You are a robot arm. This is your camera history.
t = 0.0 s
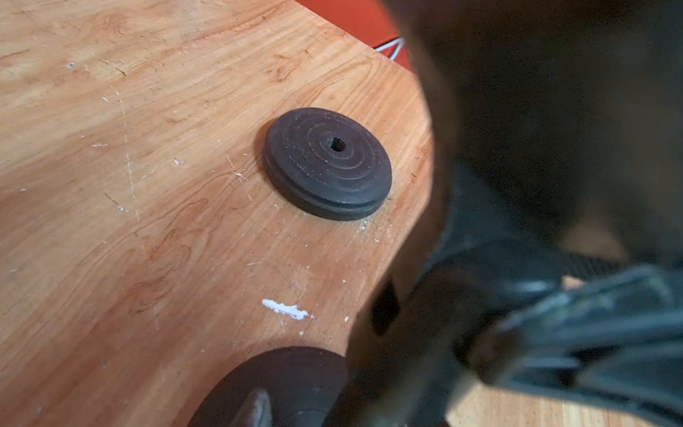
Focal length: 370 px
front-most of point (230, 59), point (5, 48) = Point (5, 48).
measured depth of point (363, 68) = 17.7 in.
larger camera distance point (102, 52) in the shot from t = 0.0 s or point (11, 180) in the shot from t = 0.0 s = Point (102, 52) in the shot from t = 0.0 s.
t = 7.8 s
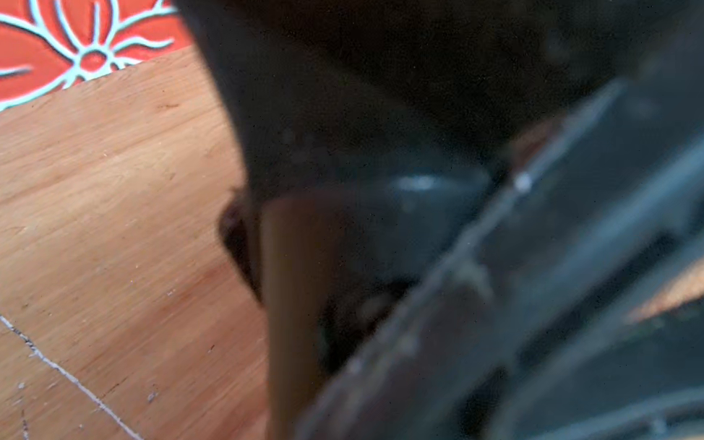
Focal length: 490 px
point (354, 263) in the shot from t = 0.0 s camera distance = 10.3 in.
